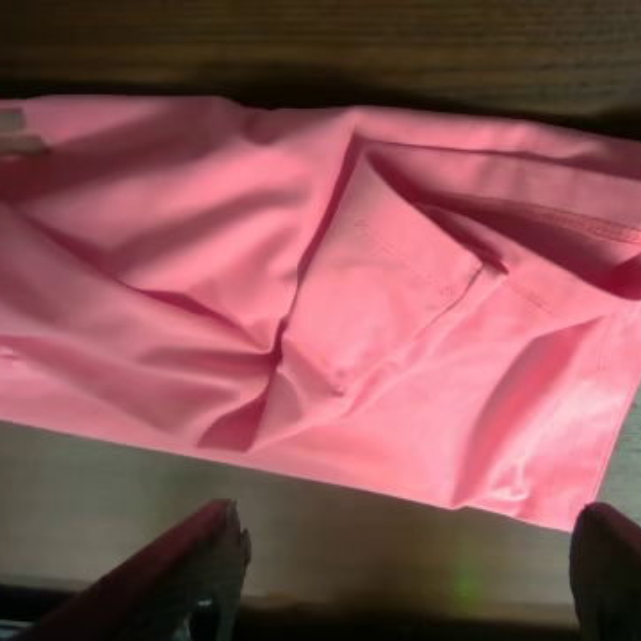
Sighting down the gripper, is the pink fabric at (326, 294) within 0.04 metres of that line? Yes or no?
Yes.
